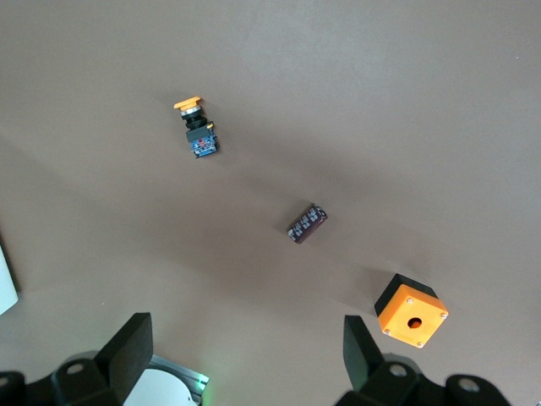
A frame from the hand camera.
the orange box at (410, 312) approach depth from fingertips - 0.31 metres
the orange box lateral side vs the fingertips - right
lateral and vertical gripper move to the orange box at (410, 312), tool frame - right by 0.22 metres; down by 0.14 metres
